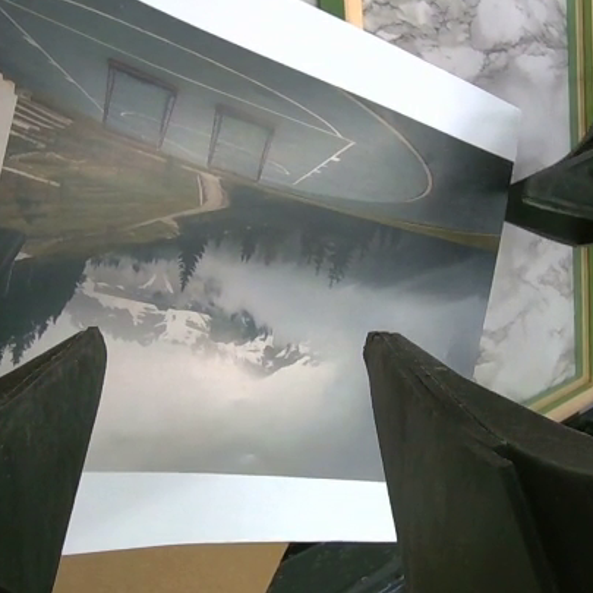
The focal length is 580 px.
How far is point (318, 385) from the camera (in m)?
0.333
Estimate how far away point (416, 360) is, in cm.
11.9
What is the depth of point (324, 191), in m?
0.325
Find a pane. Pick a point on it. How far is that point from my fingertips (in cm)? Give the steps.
Where the fingertips would meet: at (239, 347), depth ≈ 14.9 cm
Pane: at (138, 103), depth ≈ 27.5 cm
Forward = object depth - fingertip depth = 27.5 - 14.9 = 12.6 cm
Right of the fingertips ≈ -5.4 cm
Down from the fingertips ≈ -10.1 cm
Total distance = √(forward² + right² + down²) = √(12.6² + (-5.4)² + (-10.1)²) = 17.0 cm
